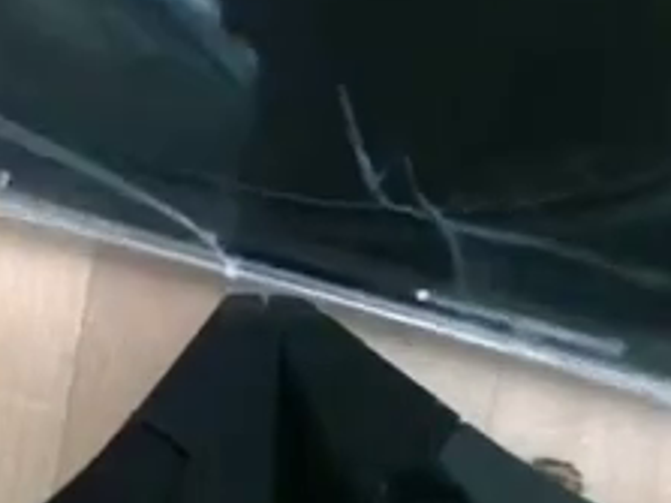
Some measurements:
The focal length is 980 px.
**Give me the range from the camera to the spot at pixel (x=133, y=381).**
0.100 m.

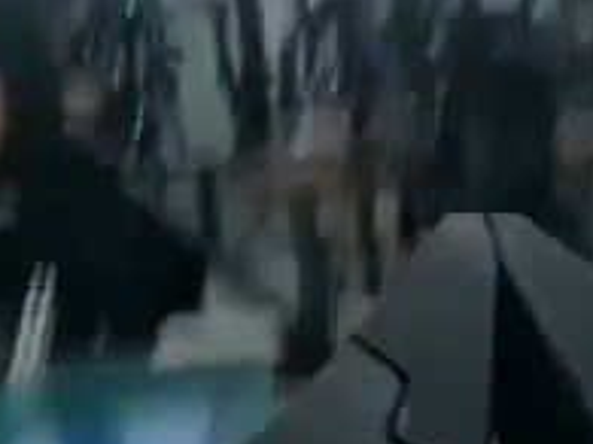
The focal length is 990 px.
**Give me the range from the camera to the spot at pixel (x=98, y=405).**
0.747 m.

